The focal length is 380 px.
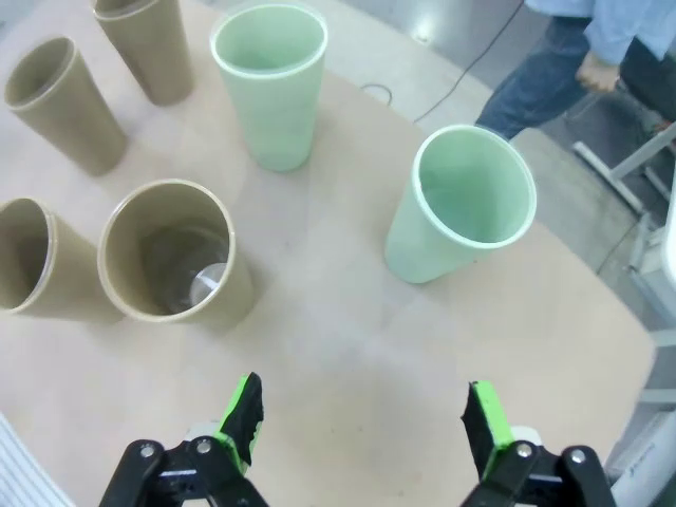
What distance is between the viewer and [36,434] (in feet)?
0.991

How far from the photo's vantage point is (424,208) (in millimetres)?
218

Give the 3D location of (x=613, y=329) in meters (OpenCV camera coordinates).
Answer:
(0.343, 0.080, 0.379)

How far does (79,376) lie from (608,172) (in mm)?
2055

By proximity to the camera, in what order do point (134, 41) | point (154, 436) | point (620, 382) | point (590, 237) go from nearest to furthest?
point (134, 41) → point (154, 436) → point (620, 382) → point (590, 237)

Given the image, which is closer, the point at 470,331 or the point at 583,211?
the point at 470,331

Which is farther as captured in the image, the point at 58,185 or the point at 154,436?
the point at 58,185

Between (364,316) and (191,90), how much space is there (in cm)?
33.8

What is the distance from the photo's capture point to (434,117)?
150.2 cm

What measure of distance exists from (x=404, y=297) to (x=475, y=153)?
16.7cm

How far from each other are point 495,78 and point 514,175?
68.88 inches

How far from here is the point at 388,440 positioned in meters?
0.336

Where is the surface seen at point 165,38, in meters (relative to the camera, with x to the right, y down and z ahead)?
(-0.170, -0.223, 0.298)

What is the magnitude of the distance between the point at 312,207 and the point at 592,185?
172.3 cm

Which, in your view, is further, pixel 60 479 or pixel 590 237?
pixel 590 237

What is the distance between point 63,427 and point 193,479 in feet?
1.209

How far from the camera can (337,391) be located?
1.129 feet

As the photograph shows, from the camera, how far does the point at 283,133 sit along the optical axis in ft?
1.033

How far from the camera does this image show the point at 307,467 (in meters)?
0.325

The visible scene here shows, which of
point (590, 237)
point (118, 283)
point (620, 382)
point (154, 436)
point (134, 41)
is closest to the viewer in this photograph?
point (118, 283)

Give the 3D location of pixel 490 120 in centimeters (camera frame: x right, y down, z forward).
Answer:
(47.4, -44.8, 105.3)

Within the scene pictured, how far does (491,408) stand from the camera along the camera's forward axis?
0.339 ft

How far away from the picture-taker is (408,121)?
1.375 feet
